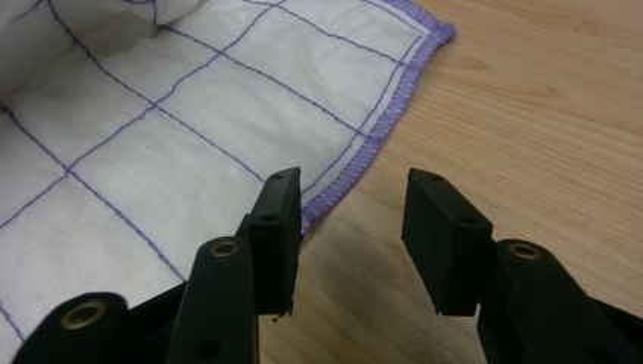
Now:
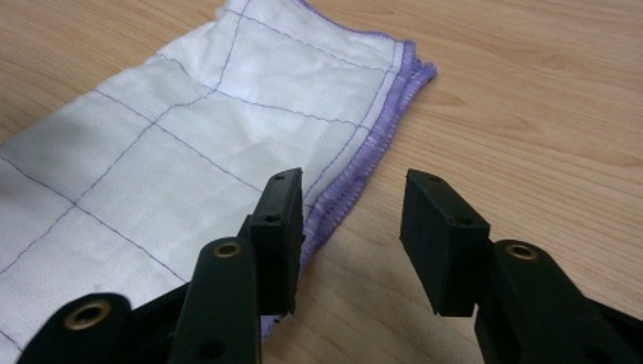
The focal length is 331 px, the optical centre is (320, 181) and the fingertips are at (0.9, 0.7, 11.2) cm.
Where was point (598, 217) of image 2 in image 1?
[627, 189]
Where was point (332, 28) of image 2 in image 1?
out of view
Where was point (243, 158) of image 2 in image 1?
[246, 142]
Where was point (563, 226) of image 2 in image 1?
[589, 197]
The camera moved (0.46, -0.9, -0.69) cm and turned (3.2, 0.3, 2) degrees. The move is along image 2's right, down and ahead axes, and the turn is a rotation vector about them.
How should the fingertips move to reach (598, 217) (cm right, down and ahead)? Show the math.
Match in image 1: (627, 189)
Lens distortion: small
With the camera's turn undone = (627, 189) rotated by (-3.2, -0.3, -2) degrees = (625, 197)
Shift in x = 625 - 598 = 27 px
Pixels from centre = 625 - 320 = 305 px
Depth = (focal length · move right - pixels from centre · move ahead) / shift = (331 · 0.46 - 305 · (-0.69)) / 27 = (152.26 - (-210.45)) / 27 = 362.71 / 27 = 13.4 cm
Right of the camera ≈ 11.4 cm
Down from the camera ≈ 1.5 cm
Offset = (right, down, depth) - fingertips = (11.4, 1.5, 13.4) - (0.9, 0.7, 11.2) = (10.5, 0.8, 2.2) cm
If I closed now, would that point be between the fingertips? no
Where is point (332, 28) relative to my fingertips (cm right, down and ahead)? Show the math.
Match in image 1: out of view, so can't triangulate
Estimated depth ≈ 19.9 cm
Right of the camera = (x - centre x) · depth / focal length = (332 - 320) · 19.9 / 331 = 0.7 cm
Down from the camera = (y - centre y) · depth / focal length = (28 - 181) · 19.9 / 331 = -9.2 cm
Offset = (right, down, depth) - fingertips = (0.7, -9.2, 19.9) - (0.9, 0.7, 11.2) = (-0.2, -9.9, 8.7) cm
If I closed now, would that point be between the fingertips? no
